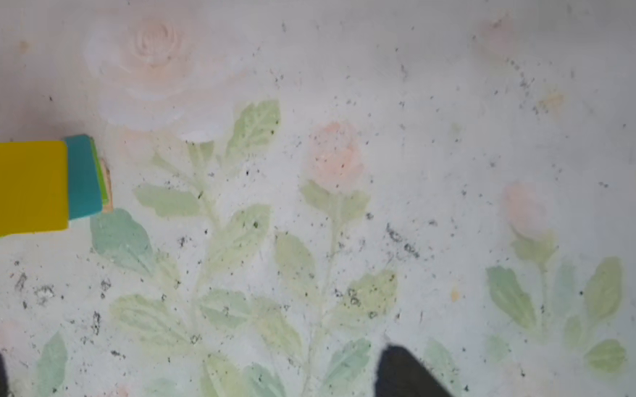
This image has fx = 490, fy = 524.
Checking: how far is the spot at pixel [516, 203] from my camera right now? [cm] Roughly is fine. 44 cm
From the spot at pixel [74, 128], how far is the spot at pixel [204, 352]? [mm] 161 mm
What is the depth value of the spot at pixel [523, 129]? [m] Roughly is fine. 0.44 m
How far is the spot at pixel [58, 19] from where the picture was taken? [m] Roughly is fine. 0.29 m
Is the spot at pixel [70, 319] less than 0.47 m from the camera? yes
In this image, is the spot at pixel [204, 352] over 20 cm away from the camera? yes
